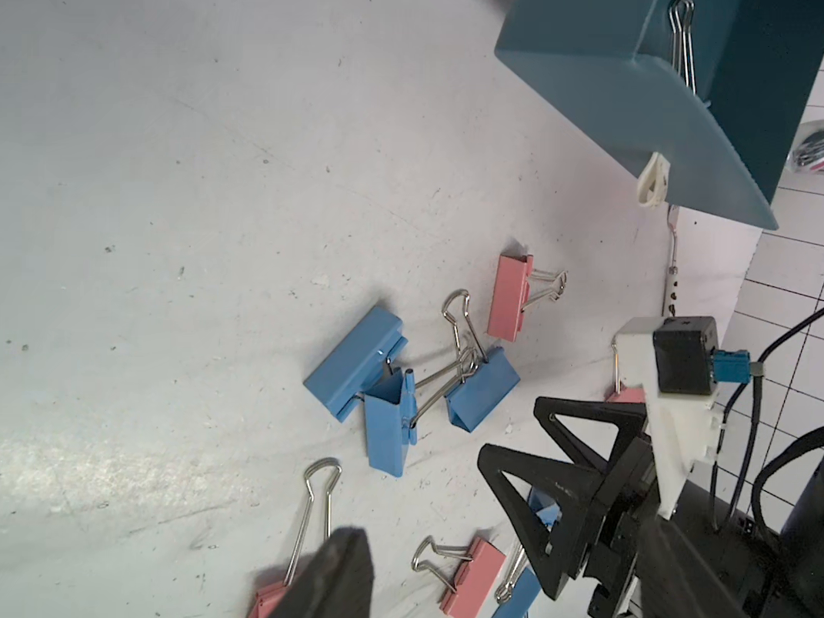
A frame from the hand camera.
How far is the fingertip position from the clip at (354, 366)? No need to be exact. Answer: around 17 cm
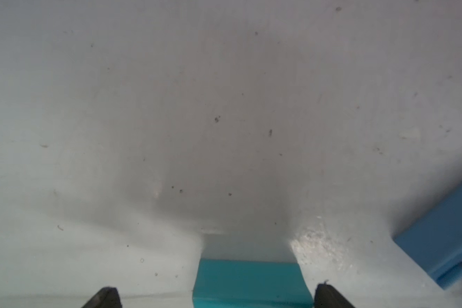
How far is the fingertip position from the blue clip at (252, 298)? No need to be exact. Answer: around 2 cm
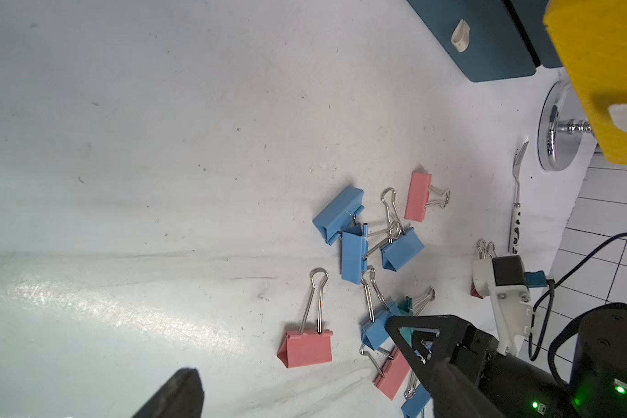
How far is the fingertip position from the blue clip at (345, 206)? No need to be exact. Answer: around 19 cm
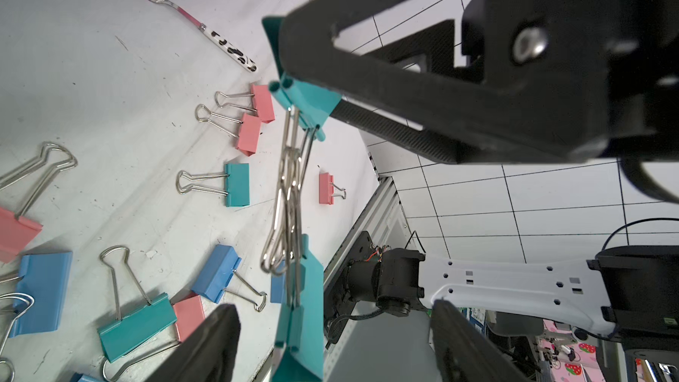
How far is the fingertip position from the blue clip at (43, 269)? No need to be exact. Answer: around 22 cm
